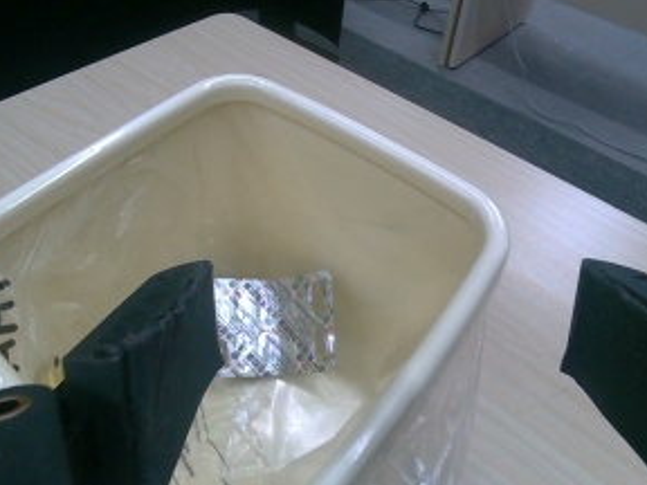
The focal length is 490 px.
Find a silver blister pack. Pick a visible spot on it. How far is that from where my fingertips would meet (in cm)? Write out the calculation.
Where the fingertips would meet: at (386, 279), depth ~ 11.2 cm
Silver blister pack: at (272, 324), depth ~ 29.1 cm
Forward = object depth - fingertip depth = 29.1 - 11.2 = 17.9 cm
Right of the fingertips ~ -5.3 cm
Down from the fingertips ~ 3.7 cm
Distance = sqrt(forward**2 + right**2 + down**2) = sqrt(17.9**2 + (-5.3)**2 + 3.7**2) = 19.0 cm
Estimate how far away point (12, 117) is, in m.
0.431
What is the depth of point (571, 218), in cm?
39.6
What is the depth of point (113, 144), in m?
0.197
